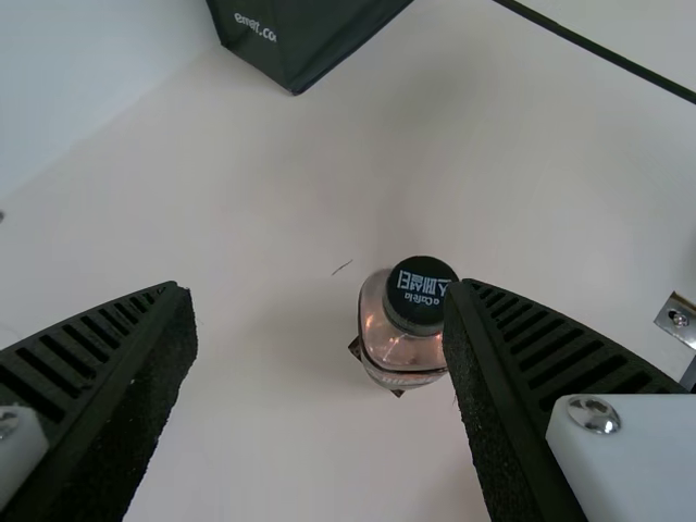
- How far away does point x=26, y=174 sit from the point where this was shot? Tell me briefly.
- Point x=26, y=174 sits 0.443 meters from the camera.
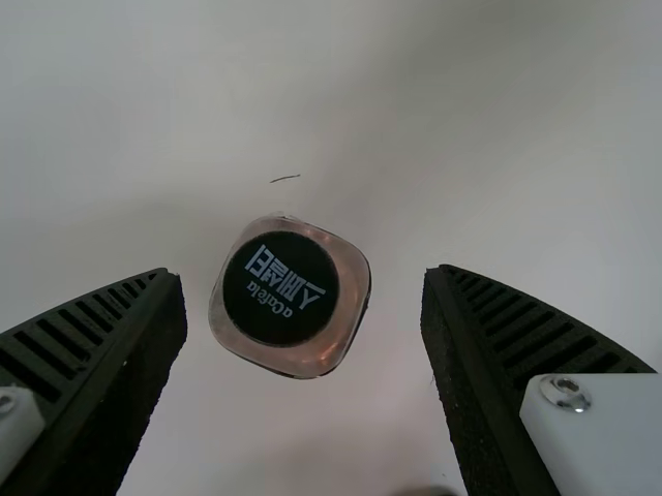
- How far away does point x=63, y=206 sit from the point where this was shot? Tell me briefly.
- Point x=63, y=206 sits 0.300 meters from the camera.
